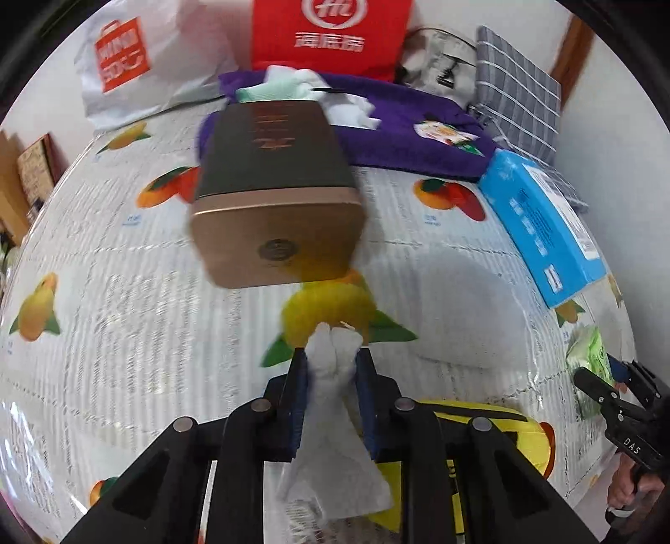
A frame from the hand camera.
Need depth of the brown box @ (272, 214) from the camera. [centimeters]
10.0 cm
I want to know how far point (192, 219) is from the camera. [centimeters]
9.1 cm
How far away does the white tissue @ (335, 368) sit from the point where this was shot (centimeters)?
12.0 cm
